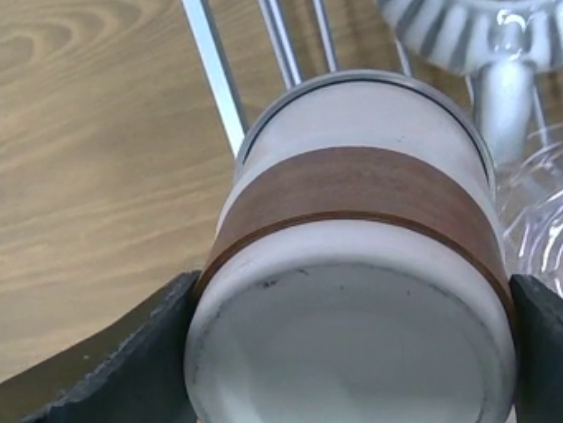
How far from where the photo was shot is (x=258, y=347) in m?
0.12

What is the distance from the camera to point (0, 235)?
40.6 cm

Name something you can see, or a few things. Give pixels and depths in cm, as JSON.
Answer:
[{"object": "beige mug", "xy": [349, 379], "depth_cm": 11.6}]

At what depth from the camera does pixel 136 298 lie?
384 millimetres

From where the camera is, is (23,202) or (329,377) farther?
(23,202)

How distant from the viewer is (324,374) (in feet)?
0.38

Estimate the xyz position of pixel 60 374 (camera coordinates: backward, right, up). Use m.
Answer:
(-0.093, -0.031, -0.023)

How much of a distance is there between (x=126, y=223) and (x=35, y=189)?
0.06 metres

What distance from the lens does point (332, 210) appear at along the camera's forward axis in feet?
0.38

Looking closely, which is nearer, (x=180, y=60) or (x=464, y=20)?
(x=464, y=20)

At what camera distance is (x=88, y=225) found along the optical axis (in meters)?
0.39

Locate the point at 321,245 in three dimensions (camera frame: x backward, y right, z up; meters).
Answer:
(-0.109, 0.006, -0.006)

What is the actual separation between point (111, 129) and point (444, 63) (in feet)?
0.73

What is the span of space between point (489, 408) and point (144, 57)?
30.8cm

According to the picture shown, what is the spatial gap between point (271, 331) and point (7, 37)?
13.49 inches

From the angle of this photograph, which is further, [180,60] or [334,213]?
[180,60]

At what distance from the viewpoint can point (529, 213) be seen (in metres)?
0.20

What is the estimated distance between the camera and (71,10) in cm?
38.6
